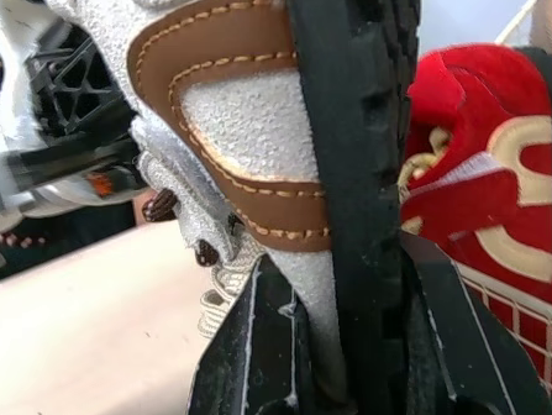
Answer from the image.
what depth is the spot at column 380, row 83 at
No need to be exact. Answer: 6 centimeters
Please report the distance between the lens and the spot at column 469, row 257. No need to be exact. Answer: 17 centimeters
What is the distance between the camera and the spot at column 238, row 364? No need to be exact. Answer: 6 centimeters
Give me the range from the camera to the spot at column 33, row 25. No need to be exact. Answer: 16 centimeters
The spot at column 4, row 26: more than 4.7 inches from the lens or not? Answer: Yes
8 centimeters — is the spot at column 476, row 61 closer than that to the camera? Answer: No
